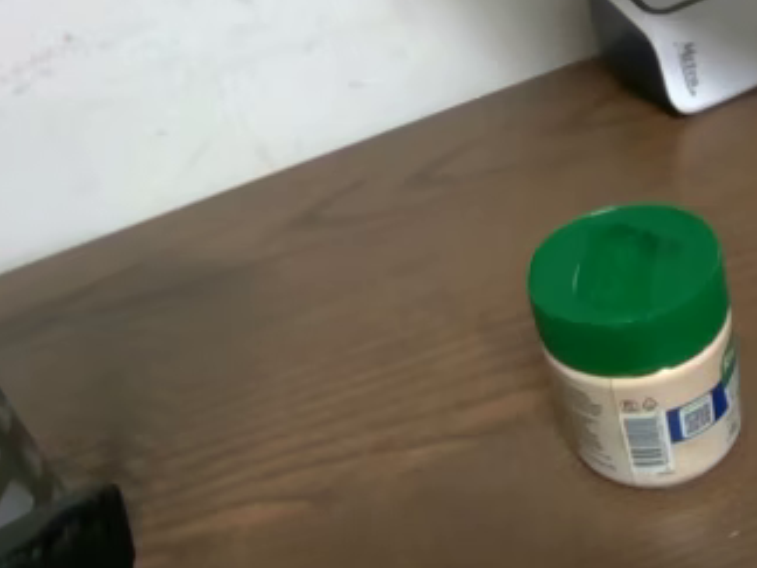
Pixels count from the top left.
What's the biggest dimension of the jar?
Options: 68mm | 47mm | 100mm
100mm
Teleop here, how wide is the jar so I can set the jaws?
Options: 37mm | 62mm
62mm
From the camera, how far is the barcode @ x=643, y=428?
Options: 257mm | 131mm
257mm
